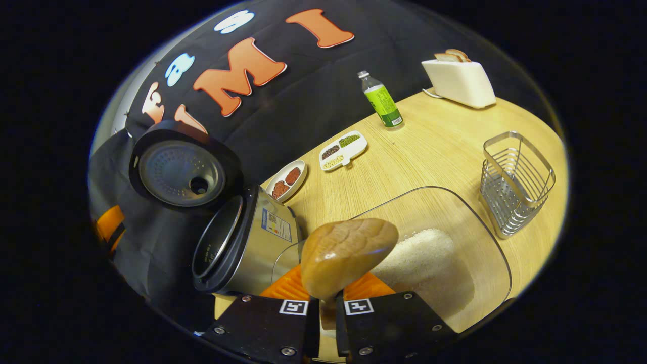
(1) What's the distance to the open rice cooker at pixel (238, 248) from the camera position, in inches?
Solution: 6.0 inches from the camera.
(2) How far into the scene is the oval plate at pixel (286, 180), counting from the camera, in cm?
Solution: Maybe 55.3 centimetres.
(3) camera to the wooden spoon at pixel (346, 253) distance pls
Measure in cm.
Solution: I'd estimate 6.8 centimetres.
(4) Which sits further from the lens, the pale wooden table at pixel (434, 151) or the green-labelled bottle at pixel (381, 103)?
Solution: The green-labelled bottle.
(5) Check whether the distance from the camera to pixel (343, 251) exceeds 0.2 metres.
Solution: no
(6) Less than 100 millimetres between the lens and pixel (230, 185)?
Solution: no
